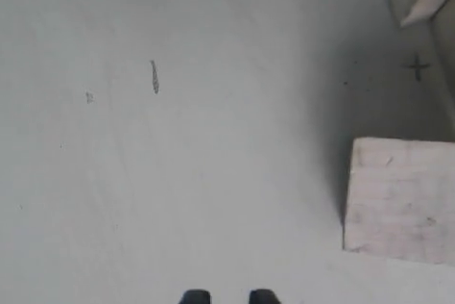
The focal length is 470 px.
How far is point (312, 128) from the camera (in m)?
0.20
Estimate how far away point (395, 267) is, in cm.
19.5
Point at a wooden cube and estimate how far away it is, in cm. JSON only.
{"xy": [415, 204], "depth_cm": 15.2}
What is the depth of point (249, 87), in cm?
19.9
